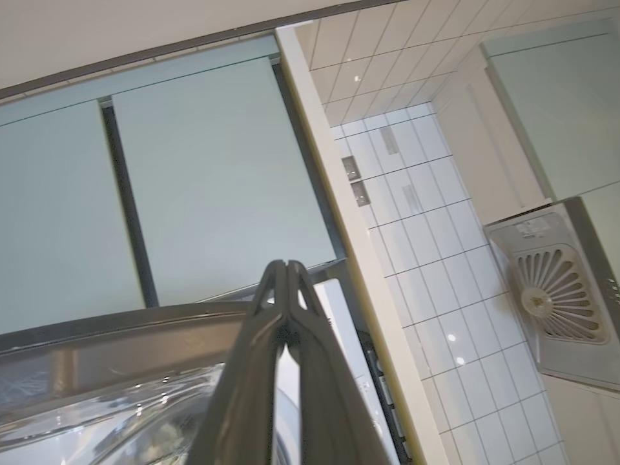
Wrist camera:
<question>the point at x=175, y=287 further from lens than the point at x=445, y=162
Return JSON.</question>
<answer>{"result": false}</answer>
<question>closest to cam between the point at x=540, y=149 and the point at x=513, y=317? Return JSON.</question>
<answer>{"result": "point at x=540, y=149"}</answer>
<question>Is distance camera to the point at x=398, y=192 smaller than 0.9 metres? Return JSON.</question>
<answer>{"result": false}</answer>
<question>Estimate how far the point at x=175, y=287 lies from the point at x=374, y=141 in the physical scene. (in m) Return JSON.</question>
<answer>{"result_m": 1.04}</answer>
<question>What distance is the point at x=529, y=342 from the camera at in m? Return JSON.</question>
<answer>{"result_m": 1.26}</answer>
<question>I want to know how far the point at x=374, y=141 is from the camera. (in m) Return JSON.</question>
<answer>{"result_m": 1.34}</answer>
